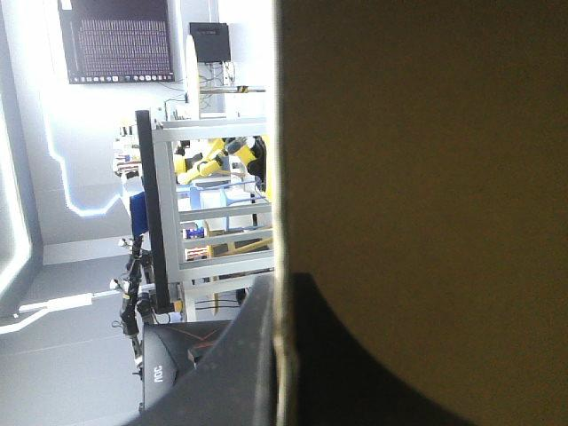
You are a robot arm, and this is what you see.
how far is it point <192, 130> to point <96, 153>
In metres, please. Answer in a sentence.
The estimated distance from point <96, 153> to point <192, 130> is 3.82 metres.

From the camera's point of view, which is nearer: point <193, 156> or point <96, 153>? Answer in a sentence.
Of point <193, 156> and point <96, 153>, the camera is closer to point <193, 156>.

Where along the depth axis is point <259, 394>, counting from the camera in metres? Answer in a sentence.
The camera's distance to point <259, 394> comes out to 0.07 metres.

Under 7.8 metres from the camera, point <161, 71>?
Yep.

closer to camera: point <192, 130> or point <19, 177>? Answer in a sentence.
Between point <192, 130> and point <19, 177>, the one closer to the camera is point <192, 130>.

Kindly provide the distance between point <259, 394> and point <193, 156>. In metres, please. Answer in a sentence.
The real-world distance between point <259, 394> and point <193, 156> is approximately 3.44 metres.

